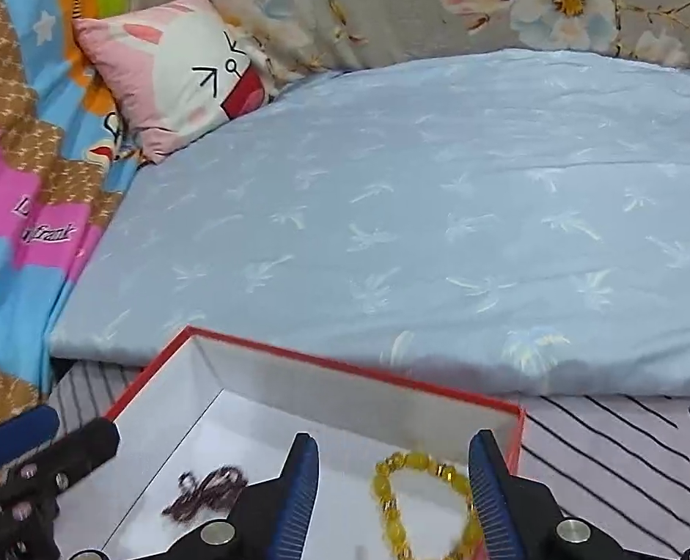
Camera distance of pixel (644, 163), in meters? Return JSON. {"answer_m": 0.429}
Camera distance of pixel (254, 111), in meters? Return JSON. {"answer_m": 0.897}
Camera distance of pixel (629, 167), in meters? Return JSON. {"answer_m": 0.426}
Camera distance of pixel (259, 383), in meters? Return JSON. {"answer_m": 0.296}
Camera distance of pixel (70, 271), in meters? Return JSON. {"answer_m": 0.471}
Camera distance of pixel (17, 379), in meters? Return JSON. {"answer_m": 0.376}
